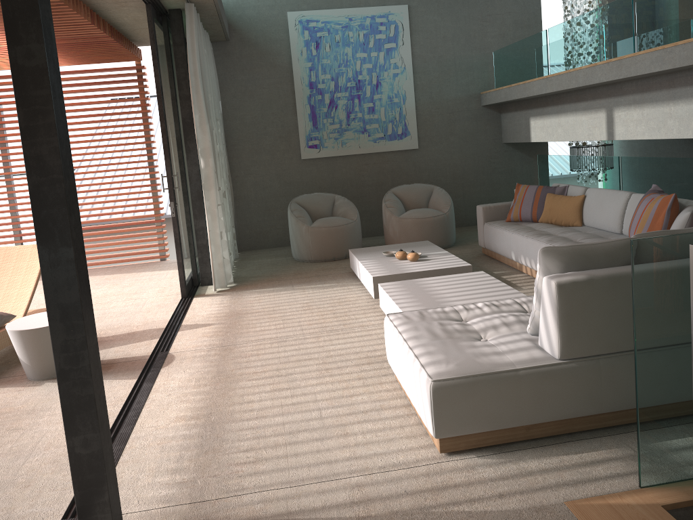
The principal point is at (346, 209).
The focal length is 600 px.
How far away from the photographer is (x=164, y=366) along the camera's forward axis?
4136mm

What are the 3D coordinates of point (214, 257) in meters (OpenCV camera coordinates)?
(-1.37, 0.50, 6.24)

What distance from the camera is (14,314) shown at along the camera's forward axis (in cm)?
471

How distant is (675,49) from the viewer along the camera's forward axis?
469 cm

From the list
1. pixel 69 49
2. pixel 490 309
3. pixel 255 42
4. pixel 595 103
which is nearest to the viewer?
pixel 490 309

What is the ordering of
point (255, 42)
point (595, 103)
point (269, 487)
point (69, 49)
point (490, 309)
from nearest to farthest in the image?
point (269, 487), point (490, 309), point (595, 103), point (69, 49), point (255, 42)

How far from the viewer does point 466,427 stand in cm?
263

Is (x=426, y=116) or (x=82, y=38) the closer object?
(x=82, y=38)

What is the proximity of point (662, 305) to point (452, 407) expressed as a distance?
95 cm

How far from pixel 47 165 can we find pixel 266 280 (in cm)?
457

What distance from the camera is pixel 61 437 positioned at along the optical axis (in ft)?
10.6

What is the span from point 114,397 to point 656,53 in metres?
4.82

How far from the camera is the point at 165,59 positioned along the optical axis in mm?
6450

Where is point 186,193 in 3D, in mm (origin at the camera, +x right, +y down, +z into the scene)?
(-1725, -177, 6447)

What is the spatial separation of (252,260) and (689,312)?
6.11 metres

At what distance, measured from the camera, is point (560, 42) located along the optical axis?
6.81m

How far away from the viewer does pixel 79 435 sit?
218 cm

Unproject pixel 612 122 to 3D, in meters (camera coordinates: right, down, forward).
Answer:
(2.72, -0.89, 6.13)

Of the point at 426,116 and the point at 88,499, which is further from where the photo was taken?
the point at 426,116

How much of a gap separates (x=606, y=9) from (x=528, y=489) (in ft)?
16.4

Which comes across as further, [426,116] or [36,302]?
[426,116]

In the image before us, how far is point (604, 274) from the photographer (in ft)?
8.76

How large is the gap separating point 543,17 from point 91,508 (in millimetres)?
8784
